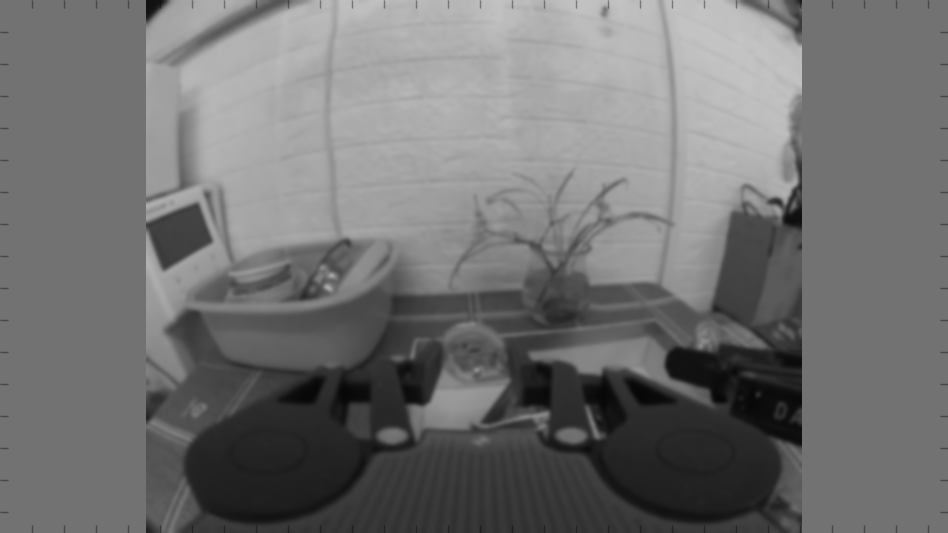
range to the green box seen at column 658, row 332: 0.313m
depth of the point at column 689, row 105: 0.468m
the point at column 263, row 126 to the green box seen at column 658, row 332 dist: 0.743m
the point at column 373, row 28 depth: 0.391m
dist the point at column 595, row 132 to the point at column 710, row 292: 0.515m
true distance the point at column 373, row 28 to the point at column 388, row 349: 0.553m
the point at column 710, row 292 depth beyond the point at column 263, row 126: 0.204m
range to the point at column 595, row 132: 0.492m
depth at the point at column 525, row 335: 0.314m
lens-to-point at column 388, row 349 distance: 0.405m
